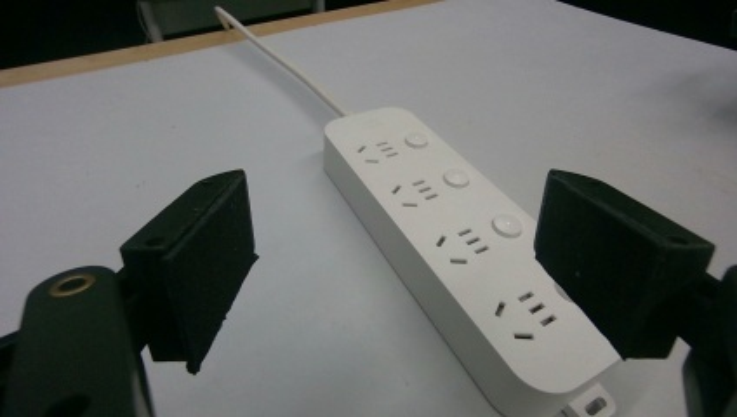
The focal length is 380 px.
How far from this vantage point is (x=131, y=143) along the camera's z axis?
0.283 meters

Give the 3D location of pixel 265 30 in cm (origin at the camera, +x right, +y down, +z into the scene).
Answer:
(-13.1, -22.9, 48.4)

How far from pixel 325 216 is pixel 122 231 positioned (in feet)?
0.389

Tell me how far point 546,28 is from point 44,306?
60.0 cm

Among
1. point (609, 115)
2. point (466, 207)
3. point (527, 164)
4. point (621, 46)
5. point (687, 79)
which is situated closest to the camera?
point (466, 207)

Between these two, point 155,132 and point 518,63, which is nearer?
point 155,132

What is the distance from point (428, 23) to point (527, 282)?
0.446 metres

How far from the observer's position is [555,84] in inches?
15.07

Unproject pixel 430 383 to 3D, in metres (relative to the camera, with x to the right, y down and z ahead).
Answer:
(0.027, 0.076, 0.162)

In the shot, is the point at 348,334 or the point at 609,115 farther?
the point at 609,115

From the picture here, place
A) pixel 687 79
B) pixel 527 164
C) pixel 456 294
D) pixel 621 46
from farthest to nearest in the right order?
pixel 621 46, pixel 687 79, pixel 527 164, pixel 456 294

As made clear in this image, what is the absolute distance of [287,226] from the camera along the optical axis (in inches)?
8.88

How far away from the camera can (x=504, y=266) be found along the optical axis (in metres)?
0.171

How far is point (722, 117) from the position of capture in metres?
0.342

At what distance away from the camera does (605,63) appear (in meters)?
0.427

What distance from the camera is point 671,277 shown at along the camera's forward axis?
7.0 cm

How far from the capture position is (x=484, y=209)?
0.198m

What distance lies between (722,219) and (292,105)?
1.064 feet

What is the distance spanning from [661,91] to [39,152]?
1.819ft

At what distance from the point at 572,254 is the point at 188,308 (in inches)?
3.40

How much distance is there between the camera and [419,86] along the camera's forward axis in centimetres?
36.8

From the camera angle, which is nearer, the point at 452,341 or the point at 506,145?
the point at 452,341

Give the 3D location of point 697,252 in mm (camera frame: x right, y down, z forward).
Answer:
(60, 8, 68)
